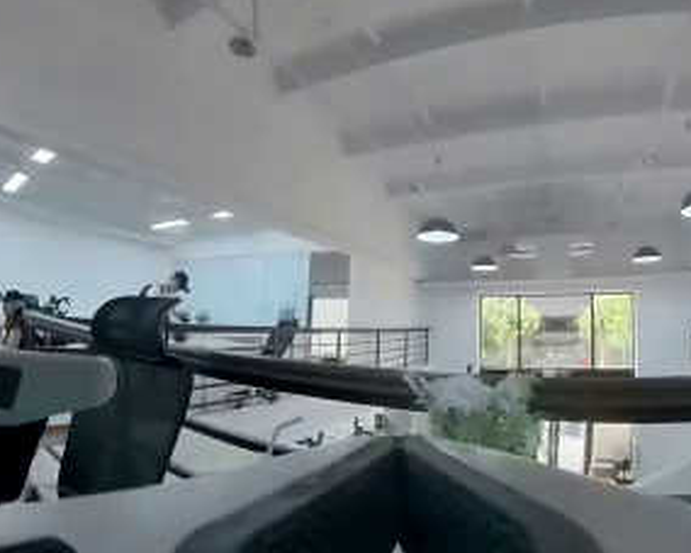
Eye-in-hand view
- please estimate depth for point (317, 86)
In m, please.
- 4.10 m
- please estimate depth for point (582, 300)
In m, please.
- 6.07 m
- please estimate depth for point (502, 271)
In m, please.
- 6.63 m
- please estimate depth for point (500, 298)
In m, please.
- 6.75 m
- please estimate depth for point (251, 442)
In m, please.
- 0.91 m
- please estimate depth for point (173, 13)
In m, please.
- 2.78 m
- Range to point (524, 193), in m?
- 5.47 m
